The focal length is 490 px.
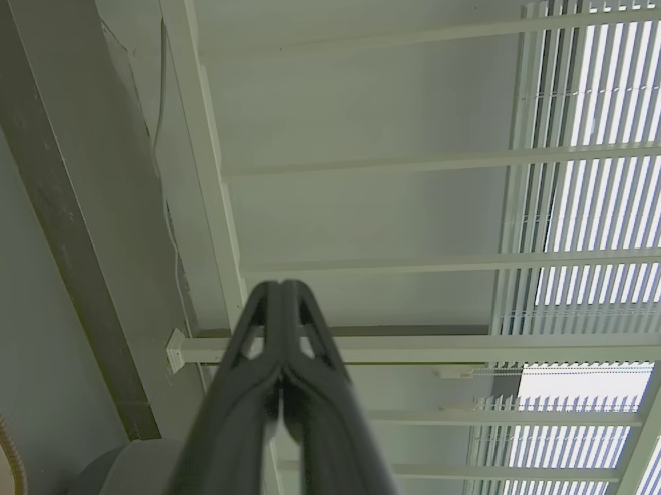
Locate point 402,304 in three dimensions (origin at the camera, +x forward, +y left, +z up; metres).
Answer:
(1.130, -0.159, -0.127)

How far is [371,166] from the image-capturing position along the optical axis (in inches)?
31.35

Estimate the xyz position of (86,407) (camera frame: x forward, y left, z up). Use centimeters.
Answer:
(78.1, 41.5, -27.4)

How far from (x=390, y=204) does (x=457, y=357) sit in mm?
326

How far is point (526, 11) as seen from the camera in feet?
2.69

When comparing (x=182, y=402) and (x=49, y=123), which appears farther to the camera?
(x=182, y=402)

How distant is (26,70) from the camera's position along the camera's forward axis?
58.2 centimetres

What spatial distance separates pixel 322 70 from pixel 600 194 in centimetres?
52.6

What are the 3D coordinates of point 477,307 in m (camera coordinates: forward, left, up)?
(1.120, -0.318, -0.131)

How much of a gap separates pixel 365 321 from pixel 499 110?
517 millimetres

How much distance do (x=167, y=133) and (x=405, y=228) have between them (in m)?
0.52

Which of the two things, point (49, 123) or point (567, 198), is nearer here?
point (49, 123)

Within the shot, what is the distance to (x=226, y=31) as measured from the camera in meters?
0.83

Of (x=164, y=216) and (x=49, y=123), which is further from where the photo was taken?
(x=164, y=216)

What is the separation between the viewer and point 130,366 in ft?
2.73

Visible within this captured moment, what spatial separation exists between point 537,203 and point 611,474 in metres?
0.66

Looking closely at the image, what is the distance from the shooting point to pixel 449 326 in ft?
3.79

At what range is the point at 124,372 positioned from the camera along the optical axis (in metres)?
0.84

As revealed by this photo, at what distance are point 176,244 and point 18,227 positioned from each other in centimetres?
43.2

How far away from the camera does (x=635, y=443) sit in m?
1.07

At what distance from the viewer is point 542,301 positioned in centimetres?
102.4
